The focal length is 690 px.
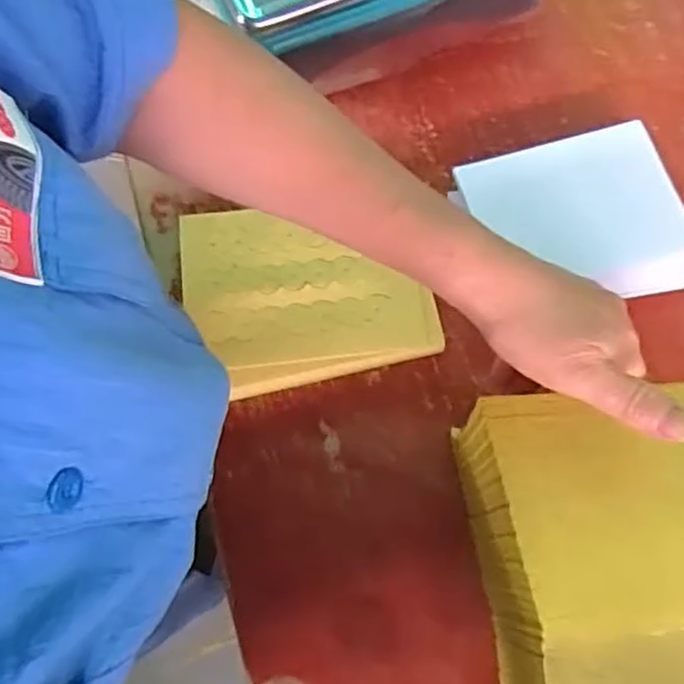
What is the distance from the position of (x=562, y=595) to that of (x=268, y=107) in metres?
0.278

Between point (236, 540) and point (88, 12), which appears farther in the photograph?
point (236, 540)

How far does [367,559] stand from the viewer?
1.467ft

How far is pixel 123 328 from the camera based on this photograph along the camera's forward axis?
0.275 meters

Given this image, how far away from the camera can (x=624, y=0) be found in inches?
22.62

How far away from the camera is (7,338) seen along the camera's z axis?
0.743ft

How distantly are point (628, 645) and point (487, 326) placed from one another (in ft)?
0.546

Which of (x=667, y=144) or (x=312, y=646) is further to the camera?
(x=667, y=144)

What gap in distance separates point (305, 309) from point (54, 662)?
0.269m

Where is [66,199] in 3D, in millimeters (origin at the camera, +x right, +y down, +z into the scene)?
(-103, -53, 262)

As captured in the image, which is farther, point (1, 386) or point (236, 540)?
point (236, 540)

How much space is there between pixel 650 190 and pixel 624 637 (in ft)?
0.987

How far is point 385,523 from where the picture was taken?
45.5 cm

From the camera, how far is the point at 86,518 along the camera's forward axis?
26.6 cm

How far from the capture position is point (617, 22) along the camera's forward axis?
1.879 feet

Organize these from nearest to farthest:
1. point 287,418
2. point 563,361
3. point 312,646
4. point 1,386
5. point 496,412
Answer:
point 1,386 → point 563,361 → point 496,412 → point 312,646 → point 287,418

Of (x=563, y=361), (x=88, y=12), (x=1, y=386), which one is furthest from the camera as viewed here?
(x=563, y=361)

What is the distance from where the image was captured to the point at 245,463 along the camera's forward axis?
1.533 ft

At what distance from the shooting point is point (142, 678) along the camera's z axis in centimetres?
128.3

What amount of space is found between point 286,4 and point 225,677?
1187mm

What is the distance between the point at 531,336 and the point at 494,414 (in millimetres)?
52

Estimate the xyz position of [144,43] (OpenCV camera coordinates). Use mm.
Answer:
(-88, -133, 312)

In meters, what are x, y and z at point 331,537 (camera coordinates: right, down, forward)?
(-0.007, 0.129, 0.452)
